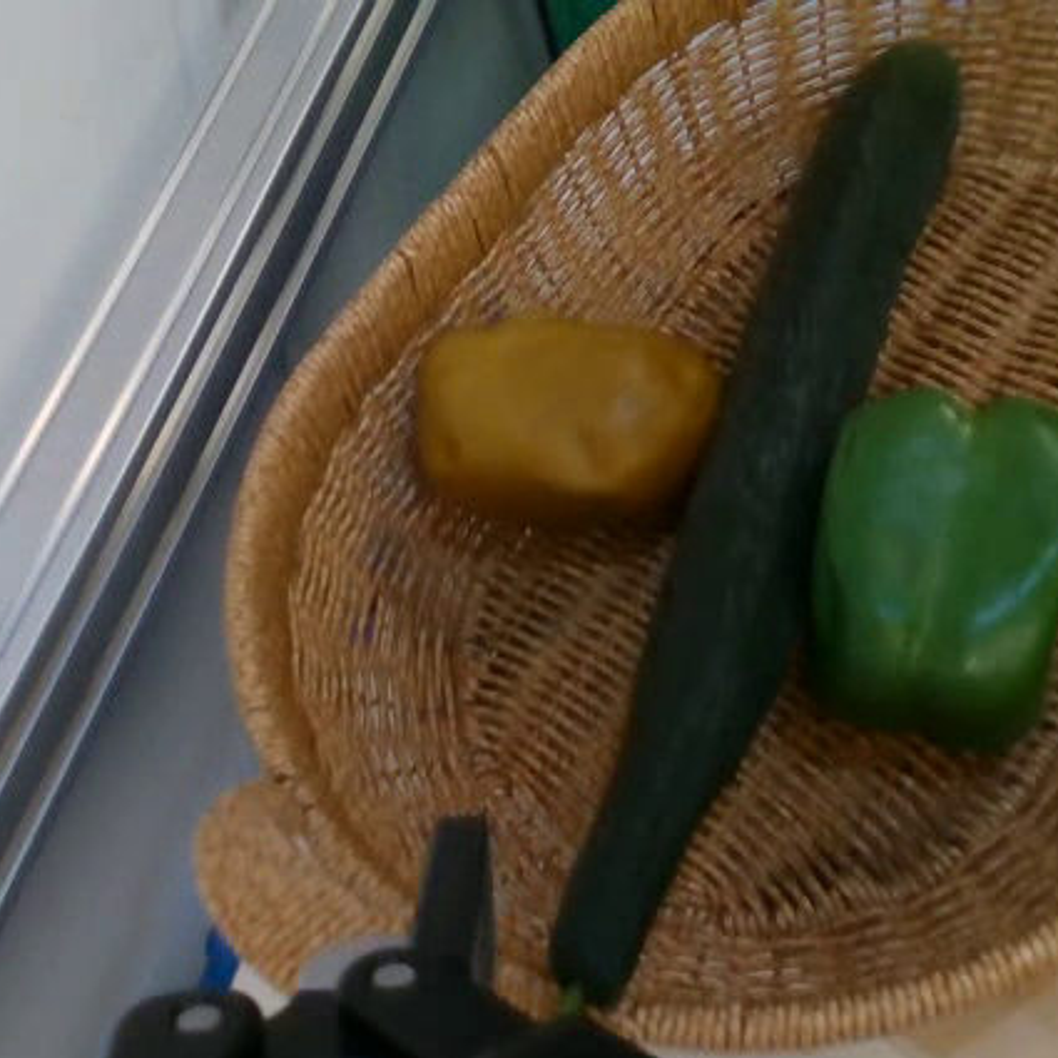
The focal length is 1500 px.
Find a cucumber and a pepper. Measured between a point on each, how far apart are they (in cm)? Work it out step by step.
Cucumber: pixel (733, 591), depth ~ 36.3 cm
Pepper: pixel (954, 511), depth ~ 36.0 cm
Difference across the image ~ 5.5 cm
Depth difference = 36.3 - 36.0 = 0.3 cm
Distance = sqrt(difference across the image**2 + depth difference**2) = sqrt(5.5**2 + 0.3**2) = 5.5 cm
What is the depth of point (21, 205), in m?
0.598
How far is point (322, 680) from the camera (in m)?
0.413
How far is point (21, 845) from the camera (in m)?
0.532
